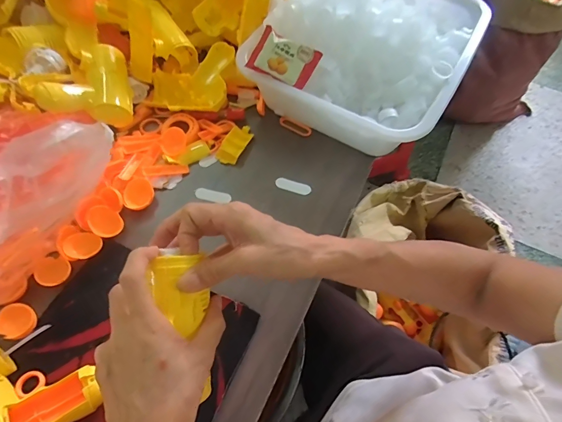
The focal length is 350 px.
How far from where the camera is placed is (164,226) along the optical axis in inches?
12.05

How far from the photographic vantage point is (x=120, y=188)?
0.477 meters

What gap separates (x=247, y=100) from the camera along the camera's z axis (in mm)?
576

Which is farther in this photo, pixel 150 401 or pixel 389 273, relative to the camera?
pixel 389 273

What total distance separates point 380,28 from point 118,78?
0.386m

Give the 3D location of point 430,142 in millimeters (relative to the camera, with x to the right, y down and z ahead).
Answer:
(643, -295, 1524)

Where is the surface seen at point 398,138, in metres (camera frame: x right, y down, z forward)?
(0.151, -0.093, 0.458)

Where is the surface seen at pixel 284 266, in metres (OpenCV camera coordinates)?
(0.003, 0.043, 0.275)

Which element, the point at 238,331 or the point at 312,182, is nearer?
the point at 238,331

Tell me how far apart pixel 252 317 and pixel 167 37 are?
0.448 metres

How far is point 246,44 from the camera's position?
1.705 ft

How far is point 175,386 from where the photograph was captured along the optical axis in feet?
0.799

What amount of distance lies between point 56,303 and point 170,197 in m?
0.185

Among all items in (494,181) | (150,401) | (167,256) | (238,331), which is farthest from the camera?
(494,181)

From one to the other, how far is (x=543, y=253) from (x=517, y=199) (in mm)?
223

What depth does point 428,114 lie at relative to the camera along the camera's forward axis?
46.8cm

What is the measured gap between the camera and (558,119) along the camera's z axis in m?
1.668

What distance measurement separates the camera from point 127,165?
0.489 metres

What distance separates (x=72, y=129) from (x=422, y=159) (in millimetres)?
1373

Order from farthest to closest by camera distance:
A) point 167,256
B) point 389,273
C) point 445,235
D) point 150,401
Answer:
point 445,235 → point 389,273 → point 167,256 → point 150,401

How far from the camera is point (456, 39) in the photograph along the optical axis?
53.6cm

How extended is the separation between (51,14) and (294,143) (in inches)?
16.44

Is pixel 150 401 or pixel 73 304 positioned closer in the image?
pixel 150 401
